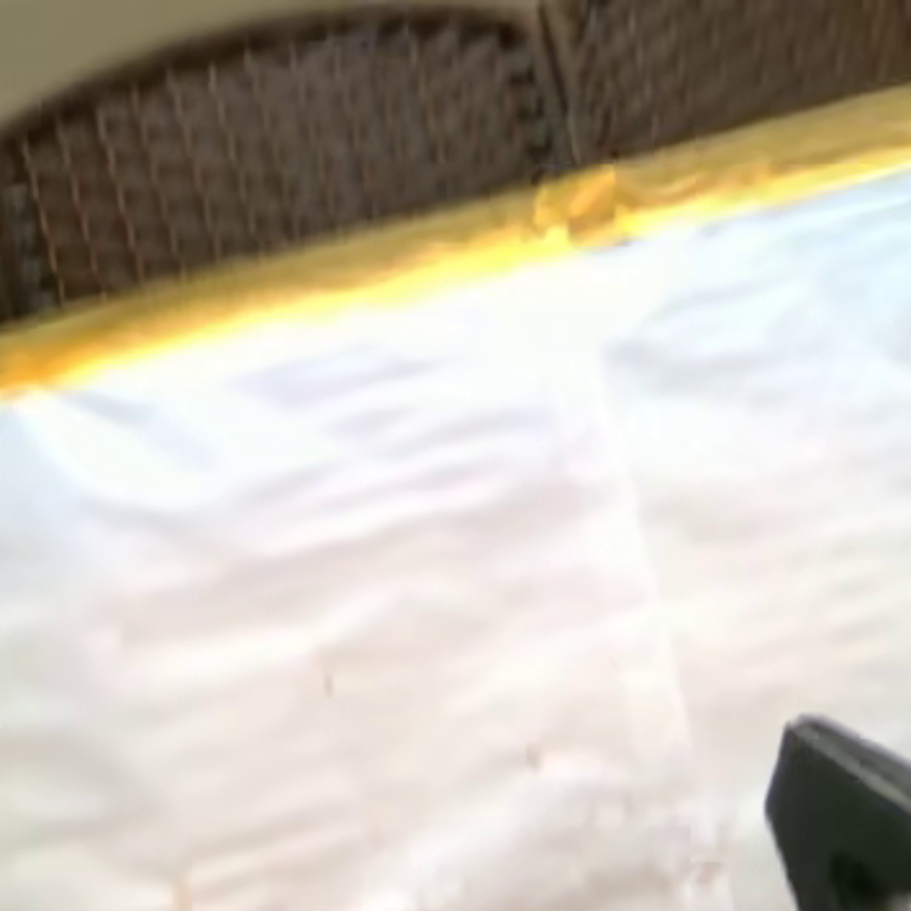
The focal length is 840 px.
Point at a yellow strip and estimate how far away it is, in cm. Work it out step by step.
Pixel: (804, 155)
Opposite edges: (362, 234), (380, 303)
Size in pixels = √((380 - 362)² + (303 - 234)²) = 71 px
Physical size ≈ 6.1 cm
Distance = focal length · physical size / size in pixels = 840 · 6.1 / 71 = 72.2 cm
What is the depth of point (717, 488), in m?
0.73
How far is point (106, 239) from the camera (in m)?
0.71
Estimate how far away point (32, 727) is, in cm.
72.8
